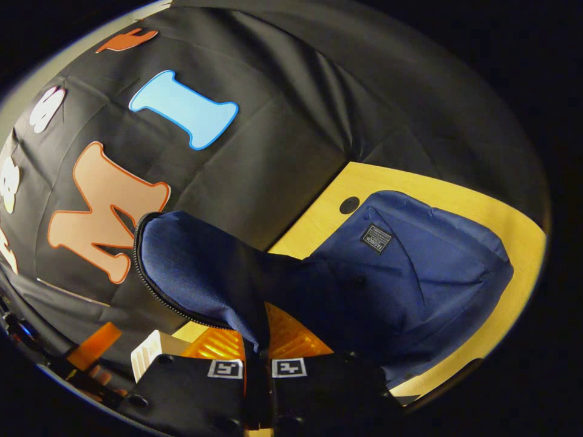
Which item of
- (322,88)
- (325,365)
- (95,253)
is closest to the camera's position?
(325,365)

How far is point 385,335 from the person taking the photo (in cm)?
16.6

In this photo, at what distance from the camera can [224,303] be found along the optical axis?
0.09 metres

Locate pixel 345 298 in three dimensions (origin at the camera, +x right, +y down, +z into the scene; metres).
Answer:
(0.075, 0.117, 0.229)

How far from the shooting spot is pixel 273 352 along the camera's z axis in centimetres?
7.3

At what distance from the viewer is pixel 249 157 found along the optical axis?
0.52 m

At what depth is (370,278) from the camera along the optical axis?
0.23 metres

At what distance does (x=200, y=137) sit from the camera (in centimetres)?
44.2

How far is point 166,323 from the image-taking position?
0.57 metres

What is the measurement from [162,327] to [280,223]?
0.72 m

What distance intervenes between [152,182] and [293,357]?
537mm

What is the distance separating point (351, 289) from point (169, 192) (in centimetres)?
49.2

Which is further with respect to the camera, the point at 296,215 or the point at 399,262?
the point at 296,215

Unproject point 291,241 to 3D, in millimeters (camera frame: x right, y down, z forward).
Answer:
(0, 82, 600)

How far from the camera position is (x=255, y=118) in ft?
1.61

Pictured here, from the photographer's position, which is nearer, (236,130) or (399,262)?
(399,262)

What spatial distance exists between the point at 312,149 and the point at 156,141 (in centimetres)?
48.2

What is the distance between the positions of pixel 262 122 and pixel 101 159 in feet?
1.58

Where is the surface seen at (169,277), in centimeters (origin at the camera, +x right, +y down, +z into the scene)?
(-6.4, 3.6, 8.4)

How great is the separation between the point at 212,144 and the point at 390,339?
592mm

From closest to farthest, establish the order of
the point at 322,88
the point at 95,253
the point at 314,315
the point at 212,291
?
1. the point at 212,291
2. the point at 314,315
3. the point at 95,253
4. the point at 322,88

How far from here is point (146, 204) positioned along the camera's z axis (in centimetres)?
40.9

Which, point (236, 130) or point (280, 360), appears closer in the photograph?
point (280, 360)
